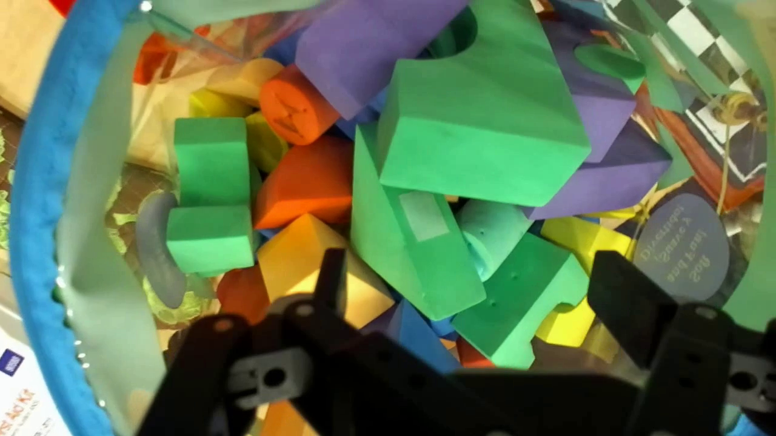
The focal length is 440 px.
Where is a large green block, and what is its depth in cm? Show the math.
Position in the image: (483, 138)
Endpoints: (391, 83), (576, 110)
Span in the image = sqrt((576 - 391)**2 + (110 - 83)**2) = 187 px
Physical span ~ 7.5 cm
Depth = focal length * physical span / span in the image = 440 * 7.5 / 187 = 17.6 cm
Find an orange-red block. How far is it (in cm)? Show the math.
Position in the image: (308, 185)
Endpoints: (264, 182), (351, 182)
Span in the image = 351 - 264 = 87 px
Physical span ~ 5.0 cm
Depth = focal length * physical span / span in the image = 440 * 5.0 / 87 = 25.3 cm
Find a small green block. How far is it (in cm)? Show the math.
Position in the image: (208, 229)
Endpoints: (208, 207), (211, 271)
Span in the image = sqrt((211 - 208)**2 + (271 - 207)**2) = 64 px
Physical span ~ 3.7 cm
Depth = focal length * physical span / span in the image = 440 * 3.7 / 64 = 25.4 cm
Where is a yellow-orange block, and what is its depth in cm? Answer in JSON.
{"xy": [292, 252], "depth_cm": 24.9}
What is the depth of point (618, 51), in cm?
21.9
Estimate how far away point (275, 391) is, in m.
0.112
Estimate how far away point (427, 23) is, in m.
0.181
